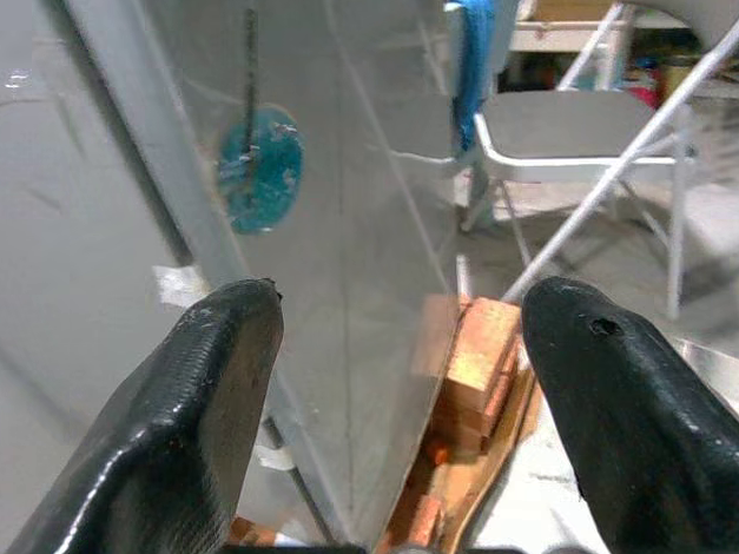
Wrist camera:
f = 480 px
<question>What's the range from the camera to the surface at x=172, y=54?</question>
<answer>21.8 cm</answer>
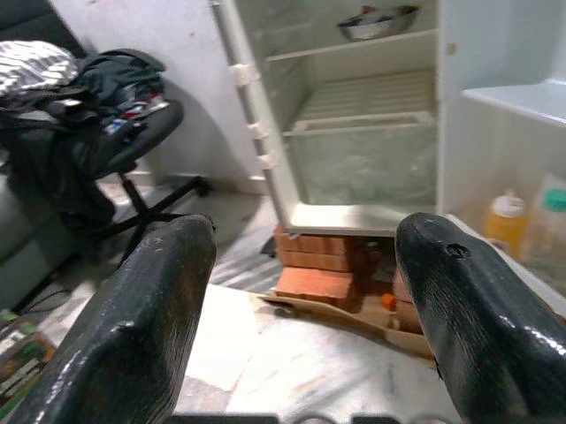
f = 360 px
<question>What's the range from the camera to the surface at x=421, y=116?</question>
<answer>76.4 cm</answer>
